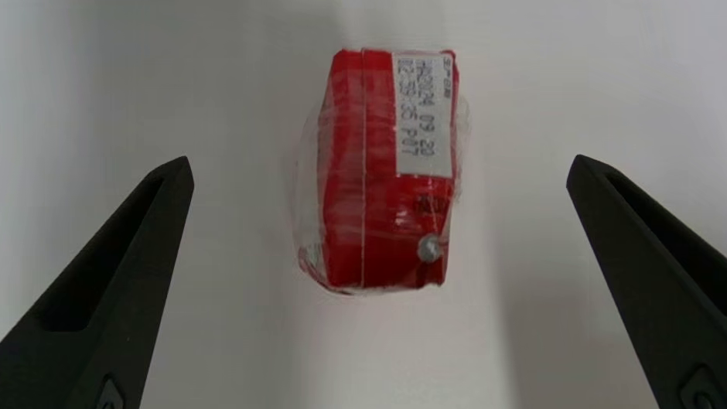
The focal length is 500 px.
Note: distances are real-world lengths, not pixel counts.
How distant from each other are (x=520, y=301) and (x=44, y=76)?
0.644 feet

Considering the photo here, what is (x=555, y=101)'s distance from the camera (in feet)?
0.660

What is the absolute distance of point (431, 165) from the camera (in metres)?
0.093

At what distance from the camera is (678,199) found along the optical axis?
0.201 metres

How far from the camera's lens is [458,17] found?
0.202m

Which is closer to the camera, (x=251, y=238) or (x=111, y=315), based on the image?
(x=111, y=315)

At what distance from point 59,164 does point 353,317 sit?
12.0cm

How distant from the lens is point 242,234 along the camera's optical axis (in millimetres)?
180

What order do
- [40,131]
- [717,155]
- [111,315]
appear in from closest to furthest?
[111,315] < [40,131] < [717,155]

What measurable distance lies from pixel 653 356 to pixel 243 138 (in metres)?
0.145

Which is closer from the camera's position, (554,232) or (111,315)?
(111,315)

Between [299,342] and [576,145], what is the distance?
0.131 metres

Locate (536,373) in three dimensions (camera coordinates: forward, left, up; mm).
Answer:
(186, -63, -62)

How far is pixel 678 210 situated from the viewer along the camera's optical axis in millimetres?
201

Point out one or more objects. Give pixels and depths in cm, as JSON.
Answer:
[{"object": "milk", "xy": [380, 168], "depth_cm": 9.2}]

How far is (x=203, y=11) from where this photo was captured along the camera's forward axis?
190 millimetres

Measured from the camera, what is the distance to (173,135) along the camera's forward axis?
0.182 metres

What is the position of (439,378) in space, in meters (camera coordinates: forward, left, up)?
(0.182, -0.027, -0.063)
